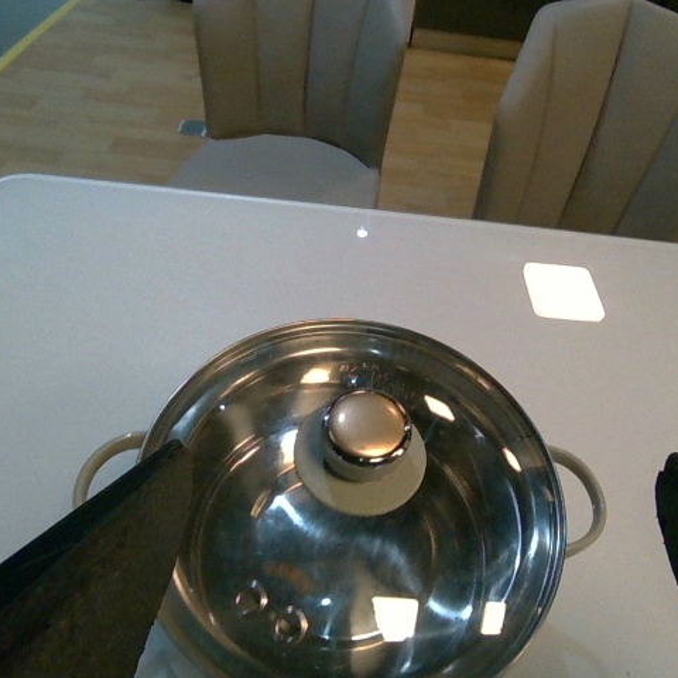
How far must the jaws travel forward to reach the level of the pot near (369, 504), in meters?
0.125 m
